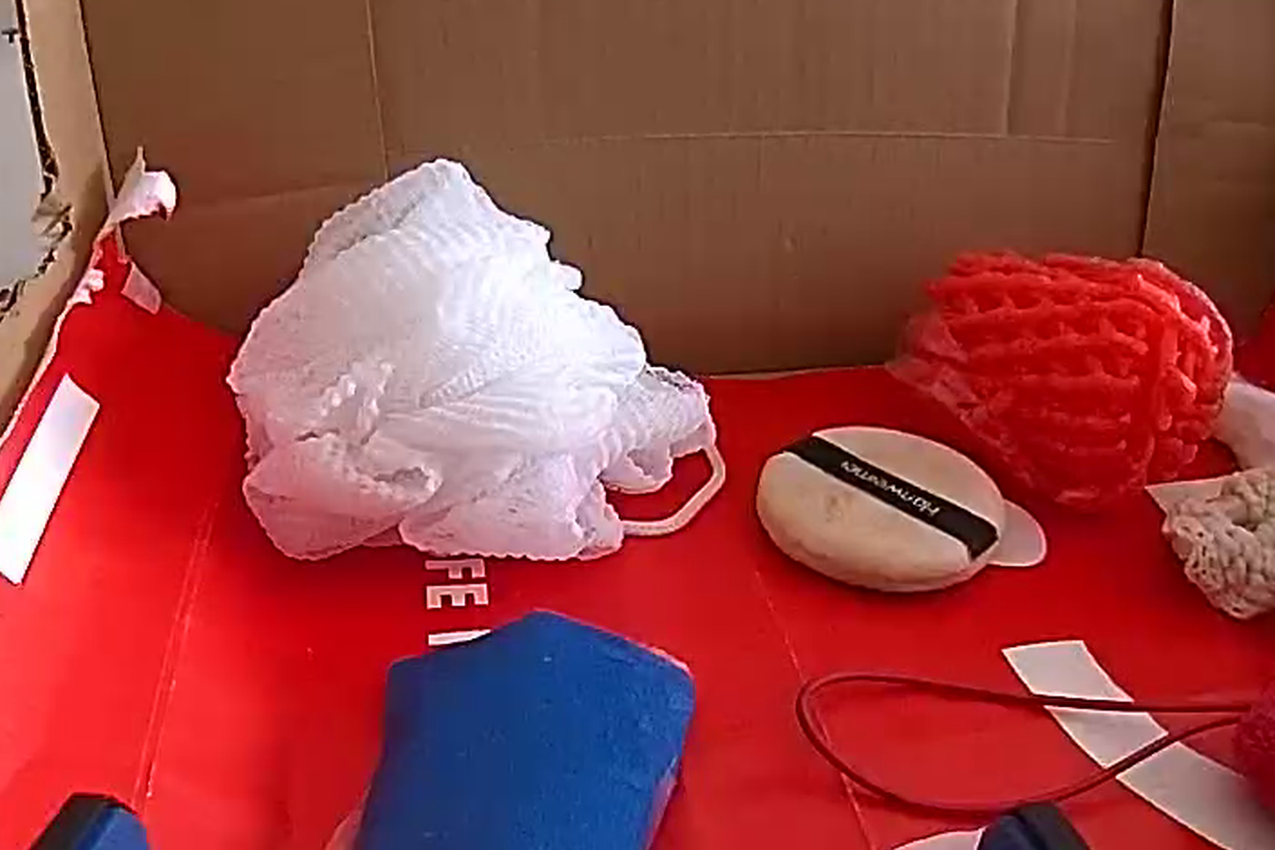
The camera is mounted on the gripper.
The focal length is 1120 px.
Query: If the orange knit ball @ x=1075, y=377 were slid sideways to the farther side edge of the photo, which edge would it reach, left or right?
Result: left
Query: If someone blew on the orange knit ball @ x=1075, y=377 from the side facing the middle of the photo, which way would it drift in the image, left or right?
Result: right
